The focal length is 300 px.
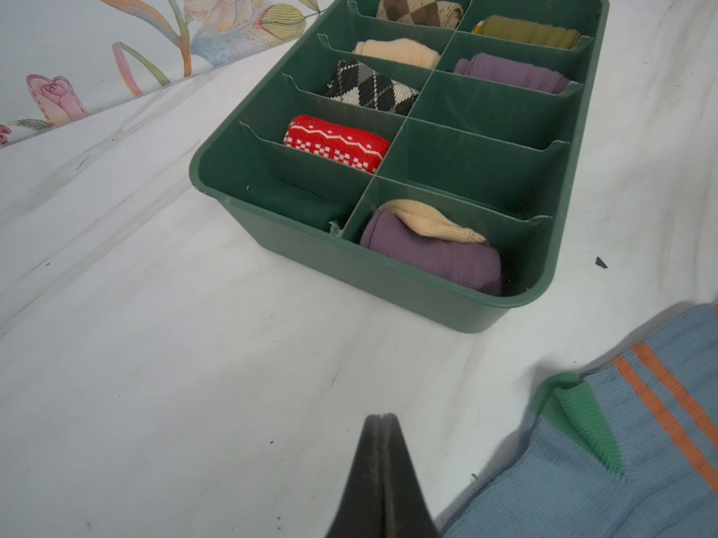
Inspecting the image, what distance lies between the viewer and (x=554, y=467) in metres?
0.172

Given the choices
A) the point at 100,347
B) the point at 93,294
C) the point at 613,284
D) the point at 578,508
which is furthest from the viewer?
the point at 93,294

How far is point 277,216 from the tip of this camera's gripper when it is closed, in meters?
0.131

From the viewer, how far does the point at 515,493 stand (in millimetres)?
171

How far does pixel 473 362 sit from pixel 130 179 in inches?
15.14

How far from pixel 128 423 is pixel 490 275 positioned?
0.879 ft

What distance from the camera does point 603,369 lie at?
7.40 inches

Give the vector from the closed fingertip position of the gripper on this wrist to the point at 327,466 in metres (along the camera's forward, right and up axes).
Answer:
(0.104, -0.026, -0.069)

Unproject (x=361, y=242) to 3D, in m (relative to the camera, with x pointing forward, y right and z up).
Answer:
(0.188, 0.002, 0.016)

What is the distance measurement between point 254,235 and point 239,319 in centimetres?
6.4

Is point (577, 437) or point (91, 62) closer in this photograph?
point (577, 437)

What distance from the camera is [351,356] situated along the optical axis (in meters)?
0.226

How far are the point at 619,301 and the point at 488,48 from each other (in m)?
0.230

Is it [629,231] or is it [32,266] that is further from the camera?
[32,266]

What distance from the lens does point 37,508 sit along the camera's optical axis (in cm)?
21.7

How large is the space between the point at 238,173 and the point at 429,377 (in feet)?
0.671

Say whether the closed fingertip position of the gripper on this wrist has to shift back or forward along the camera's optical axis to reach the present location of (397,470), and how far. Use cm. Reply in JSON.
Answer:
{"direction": "back", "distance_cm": 2.3}

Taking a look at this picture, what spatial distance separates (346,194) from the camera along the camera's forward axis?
0.239m

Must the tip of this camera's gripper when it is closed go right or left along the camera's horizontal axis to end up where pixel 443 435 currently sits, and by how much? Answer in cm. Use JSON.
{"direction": "right", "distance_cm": 4.8}

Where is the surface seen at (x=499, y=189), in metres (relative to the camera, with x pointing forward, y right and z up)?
(0.238, 0.116, 0.061)

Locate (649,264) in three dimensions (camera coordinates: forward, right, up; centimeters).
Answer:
(21.9, 22.9, 0.4)

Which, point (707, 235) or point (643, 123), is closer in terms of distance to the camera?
point (707, 235)

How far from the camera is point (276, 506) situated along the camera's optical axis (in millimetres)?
194

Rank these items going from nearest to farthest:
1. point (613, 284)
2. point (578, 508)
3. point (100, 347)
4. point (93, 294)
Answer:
point (578, 508)
point (613, 284)
point (100, 347)
point (93, 294)

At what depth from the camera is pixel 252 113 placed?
24.0cm

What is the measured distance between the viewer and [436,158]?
245mm

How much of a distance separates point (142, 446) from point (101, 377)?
66 mm
